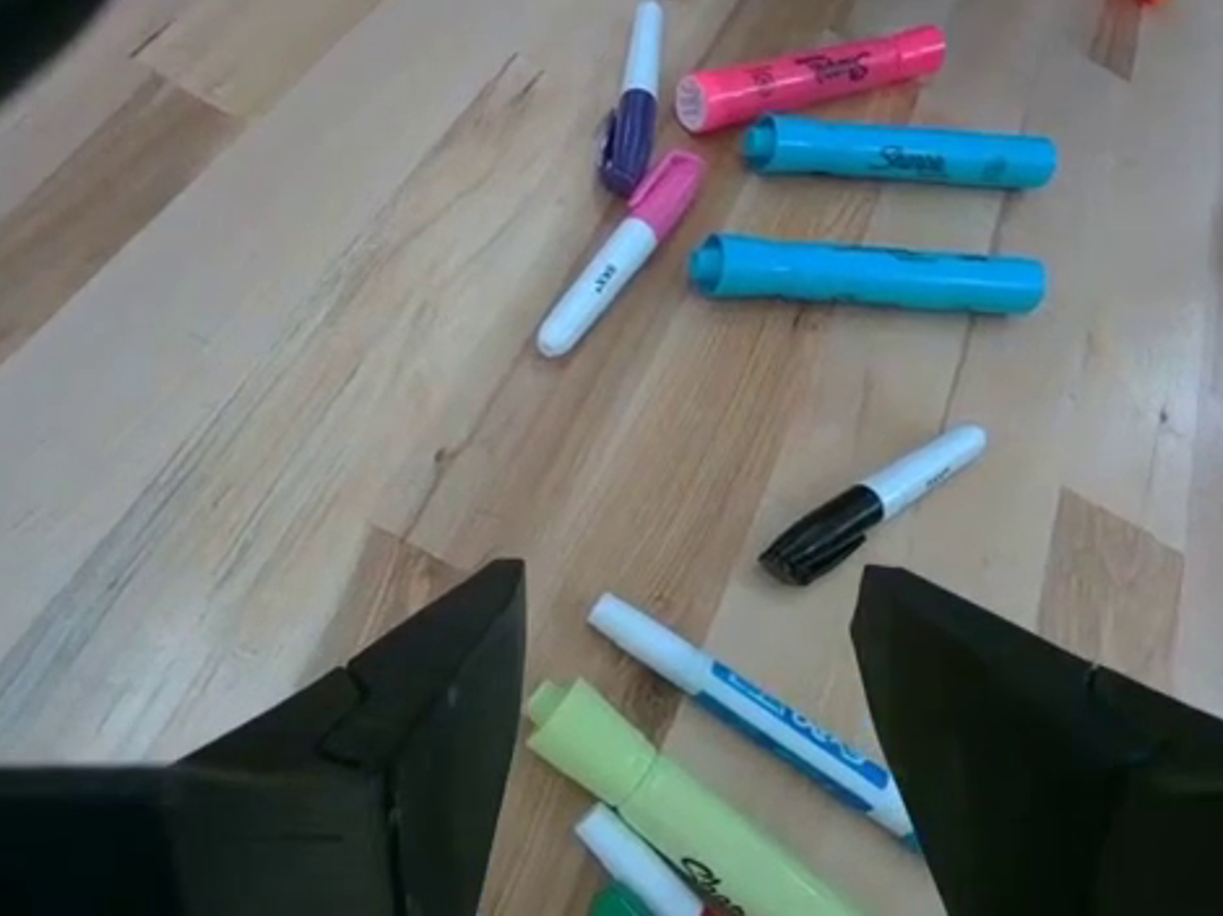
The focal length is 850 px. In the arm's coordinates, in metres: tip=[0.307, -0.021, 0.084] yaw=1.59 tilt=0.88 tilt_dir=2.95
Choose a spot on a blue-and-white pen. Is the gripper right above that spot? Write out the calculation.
Blue-and-white pen: at (737, 703)
Spot straight below the gripper: (575, 727)
Error right in the image: about 0.039 m
Error up in the image: about 0.008 m
Image right, in the arm's axes = (cos(yaw), sin(yaw)) = (cos(1.59), sin(1.59)) = (-0.019, 1.000)
Image up, in the arm's axes = (-sin(yaw), cos(yaw)) = (-1.000, -0.019)
Move = error right * image right + error up * image up = 0.039 * (-0.019, 1.000) + 0.008 * (-1.000, -0.019) = (-0.009, 0.039) m
Goal = tip + move = (0.307, -0.021) + (-0.009, 0.039) = (0.298, 0.018) m
Length of the move = sqrt((-0.009)^2 + 0.039^2) = 0.040 m
Lined up (within 0.02 m)? 0.040 >= 0.02, so no
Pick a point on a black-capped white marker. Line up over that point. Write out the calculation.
Black-capped white marker: at (826, 537)
Spot straight below the gripper: (575, 727)
Error right in the image: about 0.066 m
Error up in the image: about 0.052 m
Image right, in the arm's axes = (cos(yaw), sin(yaw)) = (cos(1.59), sin(1.59)) = (-0.019, 1.000)
Image up, in the arm's axes = (-sin(yaw), cos(yaw)) = (-1.000, -0.019)
Move = error right * image right + error up * image up = 0.066 * (-0.019, 1.000) + 0.052 * (-1.000, -0.019) = (-0.053, 0.065) m
Goal = tip + move = (0.307, -0.021) + (-0.053, 0.065) = (0.254, 0.044) m
Length of the move = sqrt((-0.053)^2 + 0.065^2) = 0.084 m
Lined up to begin with (within 0.02 m)? 0.084 >= 0.02, so no
